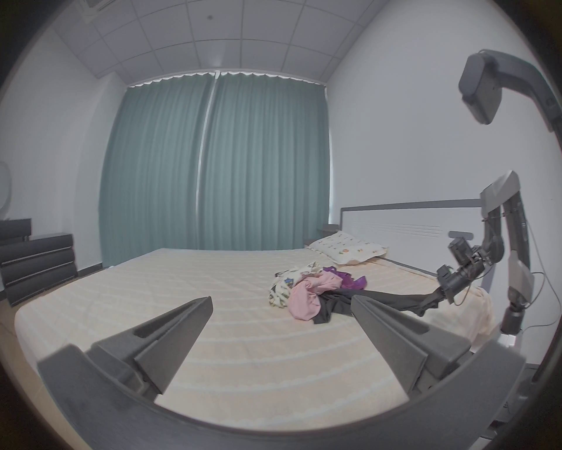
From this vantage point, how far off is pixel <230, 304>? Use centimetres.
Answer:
That's 52.4 centimetres.
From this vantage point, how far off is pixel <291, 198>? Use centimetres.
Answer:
That's 189.4 centimetres.
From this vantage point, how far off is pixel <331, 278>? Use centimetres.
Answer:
That's 60.6 centimetres.
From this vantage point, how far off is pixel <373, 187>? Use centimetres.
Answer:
That's 120.2 centimetres.
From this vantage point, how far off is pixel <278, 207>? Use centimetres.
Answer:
That's 186.6 centimetres.
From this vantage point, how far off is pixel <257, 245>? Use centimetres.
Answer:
That's 184.0 centimetres.
